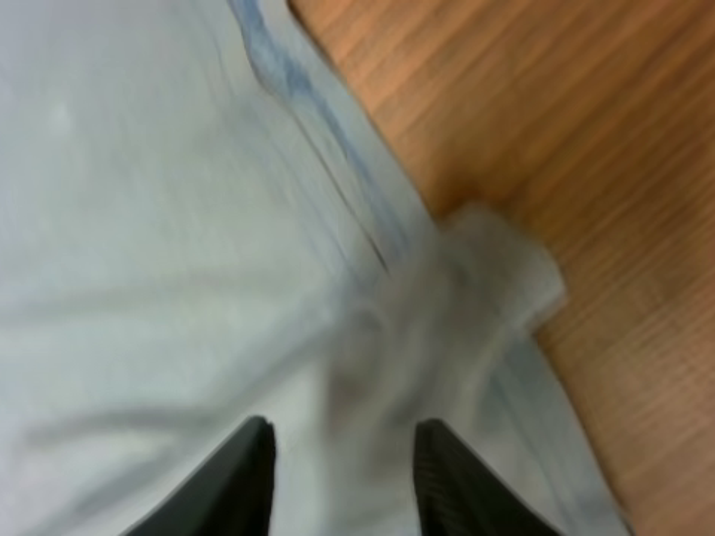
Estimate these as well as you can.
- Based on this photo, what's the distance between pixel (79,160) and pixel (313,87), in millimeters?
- Estimated: 83 millimeters.
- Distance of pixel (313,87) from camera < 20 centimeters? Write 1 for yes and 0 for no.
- 1
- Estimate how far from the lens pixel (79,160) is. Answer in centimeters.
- 15.6 centimeters.
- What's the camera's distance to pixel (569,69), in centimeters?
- Around 12.5 centimeters.
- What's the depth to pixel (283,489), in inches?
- It's about 6.7 inches away.
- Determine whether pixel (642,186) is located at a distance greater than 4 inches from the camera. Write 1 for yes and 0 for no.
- 1
